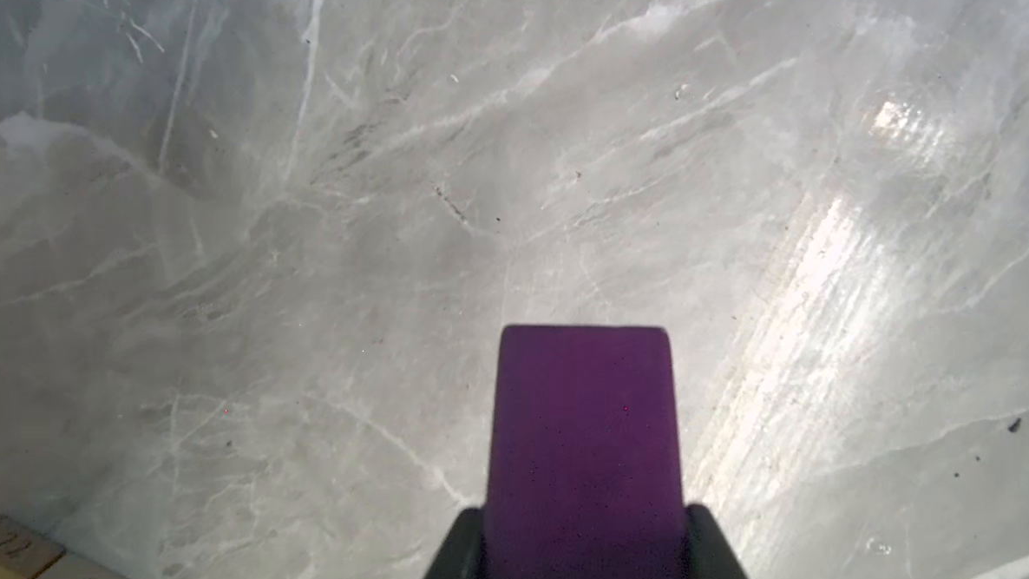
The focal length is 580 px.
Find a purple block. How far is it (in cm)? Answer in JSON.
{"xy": [584, 511], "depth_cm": 8.7}
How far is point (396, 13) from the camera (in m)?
0.178
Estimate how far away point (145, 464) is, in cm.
19.2
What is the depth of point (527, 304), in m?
0.187
